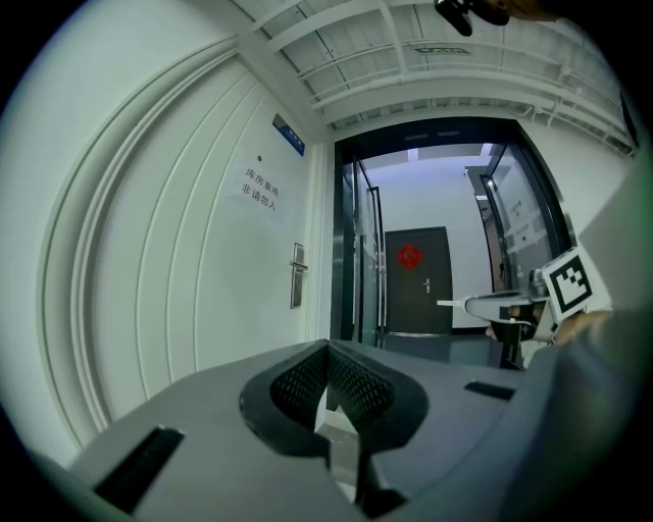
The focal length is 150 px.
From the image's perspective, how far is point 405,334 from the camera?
2.96 metres

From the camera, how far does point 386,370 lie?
66 millimetres

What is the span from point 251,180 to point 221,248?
31.4 cm

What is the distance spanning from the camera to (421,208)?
10.804ft

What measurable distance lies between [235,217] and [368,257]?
116.8 cm

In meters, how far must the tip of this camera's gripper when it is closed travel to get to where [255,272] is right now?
0.54

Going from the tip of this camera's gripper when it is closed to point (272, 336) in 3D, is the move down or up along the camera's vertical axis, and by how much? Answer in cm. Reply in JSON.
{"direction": "down", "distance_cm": 27.6}

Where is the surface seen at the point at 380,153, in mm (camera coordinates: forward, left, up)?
(1416, -594, 1174)

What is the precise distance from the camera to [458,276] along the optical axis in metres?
2.69

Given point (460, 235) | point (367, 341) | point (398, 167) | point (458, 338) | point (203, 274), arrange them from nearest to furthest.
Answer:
point (203, 274) → point (367, 341) → point (458, 338) → point (460, 235) → point (398, 167)

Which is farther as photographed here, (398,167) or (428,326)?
(398,167)

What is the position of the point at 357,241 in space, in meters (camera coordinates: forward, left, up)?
(1.112, -0.239, 0.150)

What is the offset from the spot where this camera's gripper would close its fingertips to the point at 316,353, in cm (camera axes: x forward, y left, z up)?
(-1.7, 1.3, -0.7)

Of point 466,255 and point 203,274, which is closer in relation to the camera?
point 203,274

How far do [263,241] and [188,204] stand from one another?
31.7 centimetres

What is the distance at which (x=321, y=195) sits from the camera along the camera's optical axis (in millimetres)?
991

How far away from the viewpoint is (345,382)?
0.265 feet

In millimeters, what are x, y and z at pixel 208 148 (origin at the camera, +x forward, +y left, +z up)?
(388, 407, 397)

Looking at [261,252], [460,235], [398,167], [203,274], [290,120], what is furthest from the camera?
[398,167]

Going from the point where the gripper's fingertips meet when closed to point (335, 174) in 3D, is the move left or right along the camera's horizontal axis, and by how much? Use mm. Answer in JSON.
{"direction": "right", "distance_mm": 83}

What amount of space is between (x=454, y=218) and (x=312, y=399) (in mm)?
4276

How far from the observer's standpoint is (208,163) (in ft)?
1.31

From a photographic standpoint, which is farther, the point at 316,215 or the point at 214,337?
the point at 316,215

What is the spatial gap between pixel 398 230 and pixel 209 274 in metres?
3.80

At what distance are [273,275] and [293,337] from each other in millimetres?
338

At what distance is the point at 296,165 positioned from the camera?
2.761ft

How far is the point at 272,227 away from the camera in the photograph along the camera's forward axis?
0.67 metres
